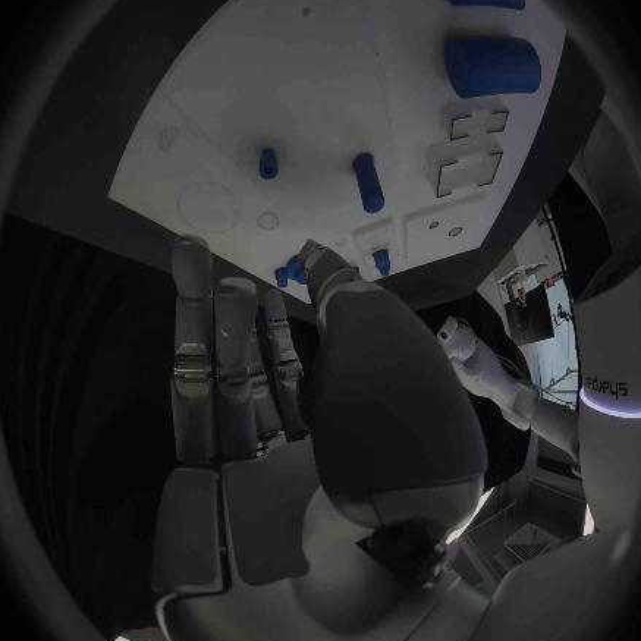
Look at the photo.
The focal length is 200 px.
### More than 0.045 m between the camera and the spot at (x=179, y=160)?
Yes.

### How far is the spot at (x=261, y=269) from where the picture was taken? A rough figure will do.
0.28 m.

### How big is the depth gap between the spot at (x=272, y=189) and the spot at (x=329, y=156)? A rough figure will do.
0.02 m.

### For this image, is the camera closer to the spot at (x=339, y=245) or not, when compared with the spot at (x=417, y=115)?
No.

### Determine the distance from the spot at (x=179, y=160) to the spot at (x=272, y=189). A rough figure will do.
0.08 m.

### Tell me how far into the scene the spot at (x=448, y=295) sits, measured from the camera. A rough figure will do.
0.59 m.

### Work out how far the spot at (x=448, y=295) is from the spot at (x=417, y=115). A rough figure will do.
0.60 m.

